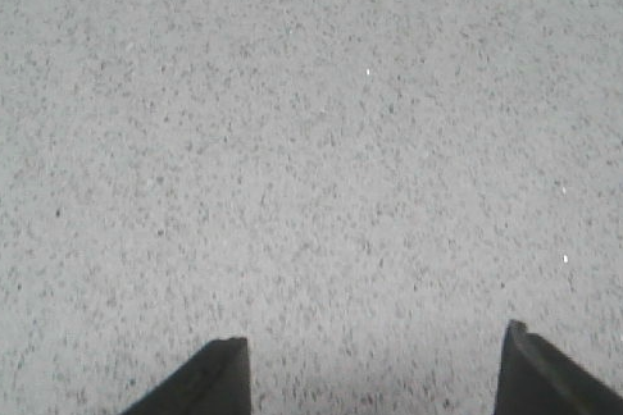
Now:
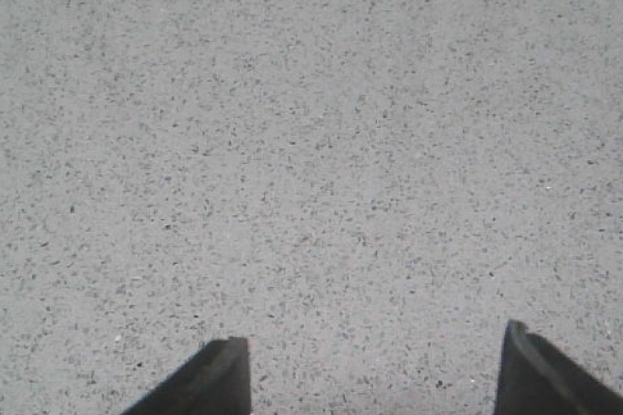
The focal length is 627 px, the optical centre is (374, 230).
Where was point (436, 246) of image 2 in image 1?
[445, 255]
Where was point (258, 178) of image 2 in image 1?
[256, 179]
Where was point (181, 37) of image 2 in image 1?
[172, 20]
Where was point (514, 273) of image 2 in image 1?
[527, 285]
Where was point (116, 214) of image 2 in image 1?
[104, 218]
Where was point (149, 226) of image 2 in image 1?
[140, 231]
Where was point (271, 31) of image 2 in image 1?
[269, 13]
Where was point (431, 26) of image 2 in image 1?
[441, 8]
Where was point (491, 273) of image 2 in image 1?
[502, 284]
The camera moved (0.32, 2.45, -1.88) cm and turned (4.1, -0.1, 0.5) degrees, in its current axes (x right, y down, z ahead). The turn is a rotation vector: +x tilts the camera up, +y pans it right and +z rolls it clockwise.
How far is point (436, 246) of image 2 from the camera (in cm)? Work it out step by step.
Same point in image 1: (445, 255)
Lens distortion: small
With the camera's turn undone = (445, 255) rotated by (-4.1, 0.1, -0.5) degrees = (447, 300)
Shift in y = 300 - 246 = 54 px
Pixels from centre = 300 - 230 = 70 px
Depth = (focal length * move down - pixels from centre * move ahead) / shift = (627 * 2.45 - 70 * (-1.88)) / 54 = (1536.15 - (-131.6)) / 54 = 1667.75 / 54 = 30.9 cm
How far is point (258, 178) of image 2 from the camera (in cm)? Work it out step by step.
Same point in image 1: (256, 179)
Lens distortion: small
With the camera's turn undone = (256, 179) rotated by (-4.1, 0.1, -0.5) degrees = (257, 225)
Shift in y = 225 - 178 = 47 px
Pixels from centre = 225 - 230 = -5 px
Depth = (focal length * move down - pixels from centre * move ahead) / shift = (627 * 2.45 - (-5) * (-1.88)) / 47 = (1536.15 - 9.4) / 47 = 1526.75 / 47 = 32.5 cm
